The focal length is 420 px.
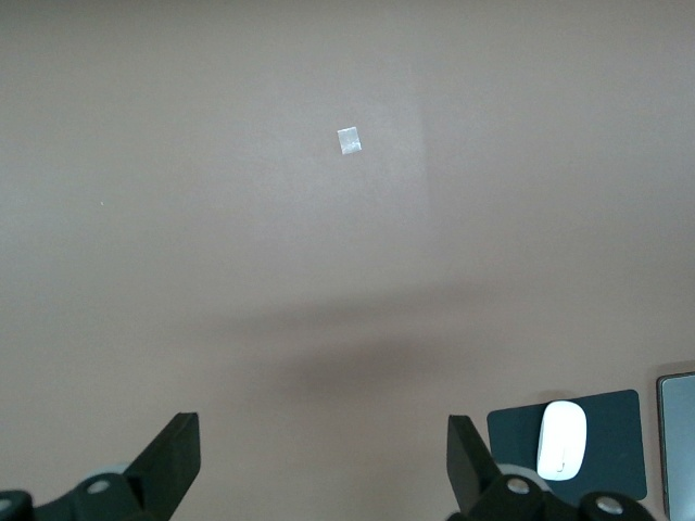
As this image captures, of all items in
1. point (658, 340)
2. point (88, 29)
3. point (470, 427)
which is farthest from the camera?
point (658, 340)

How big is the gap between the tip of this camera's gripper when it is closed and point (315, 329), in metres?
0.389

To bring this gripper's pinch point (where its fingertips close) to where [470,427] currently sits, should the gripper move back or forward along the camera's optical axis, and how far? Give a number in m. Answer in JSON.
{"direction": "back", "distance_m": 0.027}

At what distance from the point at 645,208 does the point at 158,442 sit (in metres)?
0.607

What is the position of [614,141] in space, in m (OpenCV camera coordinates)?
(0.329, -0.155, 0.521)

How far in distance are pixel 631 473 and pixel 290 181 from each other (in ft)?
1.997

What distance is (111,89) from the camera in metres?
0.511

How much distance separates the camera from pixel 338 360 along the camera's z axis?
0.556 m

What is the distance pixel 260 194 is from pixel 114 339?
0.895 feet

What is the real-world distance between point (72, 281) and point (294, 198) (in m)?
0.310

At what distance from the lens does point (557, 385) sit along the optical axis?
561mm

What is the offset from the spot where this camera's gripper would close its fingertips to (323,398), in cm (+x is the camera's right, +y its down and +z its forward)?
(-2.7, 11.7, 39.9)

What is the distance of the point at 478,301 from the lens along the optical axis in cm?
54.7

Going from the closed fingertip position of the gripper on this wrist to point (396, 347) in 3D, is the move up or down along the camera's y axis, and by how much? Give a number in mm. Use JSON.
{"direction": "down", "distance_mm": 47}

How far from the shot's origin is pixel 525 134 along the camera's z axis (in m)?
0.520

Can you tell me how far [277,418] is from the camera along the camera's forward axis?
566 mm

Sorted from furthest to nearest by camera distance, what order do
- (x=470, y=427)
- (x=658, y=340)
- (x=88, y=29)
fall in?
(x=658, y=340) → (x=88, y=29) → (x=470, y=427)

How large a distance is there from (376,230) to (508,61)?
26.1cm

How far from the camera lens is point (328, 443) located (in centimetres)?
57.1

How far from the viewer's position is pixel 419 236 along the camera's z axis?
53.6 centimetres

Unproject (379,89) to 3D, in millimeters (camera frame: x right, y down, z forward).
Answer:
(35, -215, 512)

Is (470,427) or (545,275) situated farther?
(545,275)

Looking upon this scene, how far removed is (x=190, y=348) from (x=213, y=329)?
4.1cm

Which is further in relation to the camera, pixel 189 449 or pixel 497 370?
pixel 497 370

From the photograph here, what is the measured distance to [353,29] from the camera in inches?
19.80

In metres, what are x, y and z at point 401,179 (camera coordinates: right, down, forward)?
(0.063, -0.107, 0.527)

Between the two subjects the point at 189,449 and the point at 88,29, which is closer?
the point at 189,449
